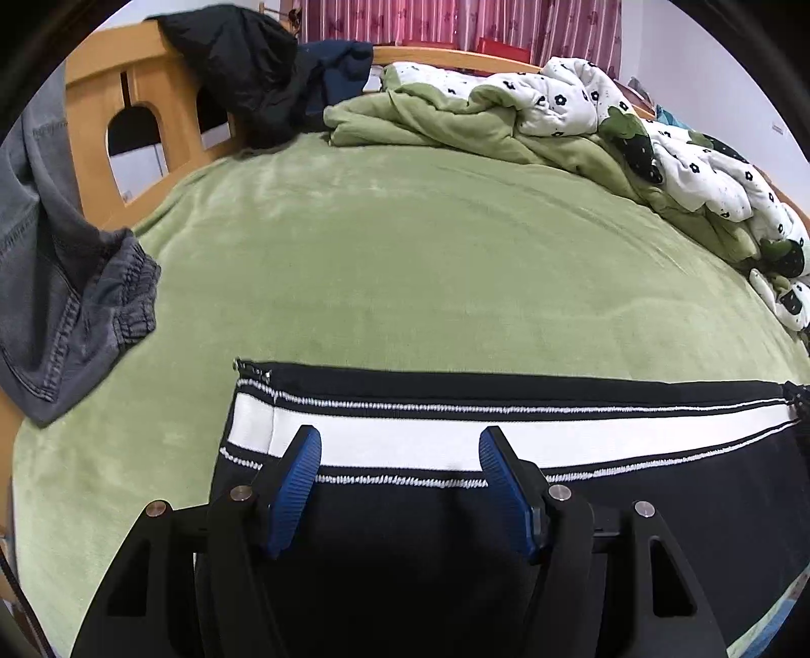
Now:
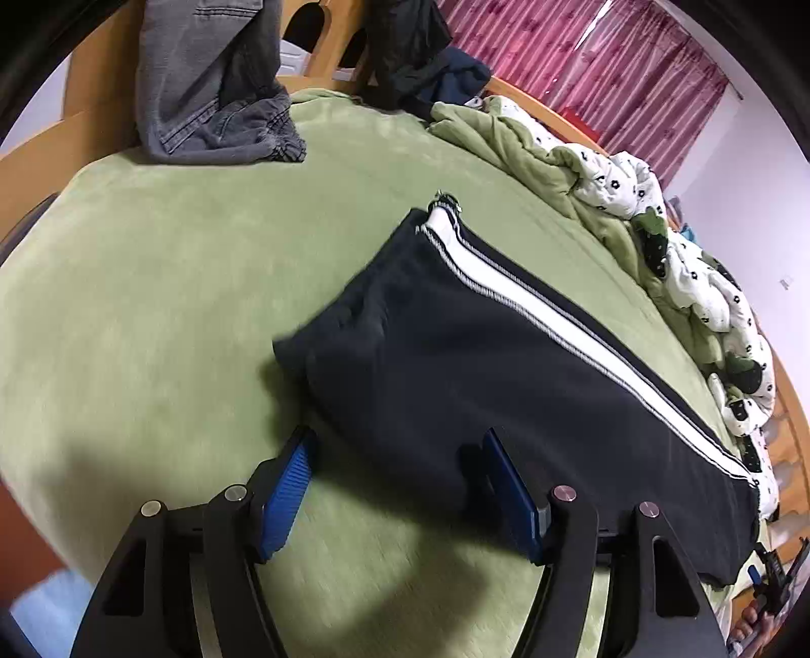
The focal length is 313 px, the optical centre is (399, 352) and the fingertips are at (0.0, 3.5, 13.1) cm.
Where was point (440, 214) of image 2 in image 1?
[244, 405]
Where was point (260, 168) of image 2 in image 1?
[117, 374]
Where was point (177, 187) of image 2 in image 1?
[65, 456]
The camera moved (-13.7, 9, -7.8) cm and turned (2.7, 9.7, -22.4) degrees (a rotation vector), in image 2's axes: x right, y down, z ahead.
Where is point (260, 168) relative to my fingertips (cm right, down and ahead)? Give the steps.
Match in image 1: (117, 374)
Lens distortion: too large to triangulate
Depth ≈ 21.9 cm
Right of the camera ≈ -12.2 cm
Down from the camera ≈ -16.1 cm
Offset = (right, down, depth) - fingertips = (-12.2, -16.1, 21.9) - (0.0, 3.5, 13.1) = (-12.2, -19.6, 8.8) cm
Between the fingers? no
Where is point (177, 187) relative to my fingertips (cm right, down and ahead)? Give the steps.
Match in image 1: (65, 456)
Lens distortion: too large to triangulate
Depth ≈ 15.6 cm
Right of the camera ≈ -15.7 cm
Down from the camera ≈ -11.7 cm
Offset = (right, down, depth) - fingertips = (-15.7, -11.7, 15.6) - (0.0, 3.5, 13.1) = (-15.7, -15.2, 2.5) cm
Between the fingers? no
